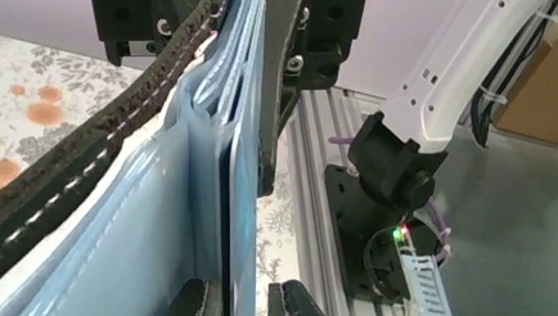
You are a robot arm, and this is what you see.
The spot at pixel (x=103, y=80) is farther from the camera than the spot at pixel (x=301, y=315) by twenty-five inches.
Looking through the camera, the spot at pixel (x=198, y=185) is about four inches away.
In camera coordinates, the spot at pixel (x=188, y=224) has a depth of four inches.
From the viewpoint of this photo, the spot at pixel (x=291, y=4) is seven inches away.
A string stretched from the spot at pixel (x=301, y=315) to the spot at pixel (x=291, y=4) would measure four inches.
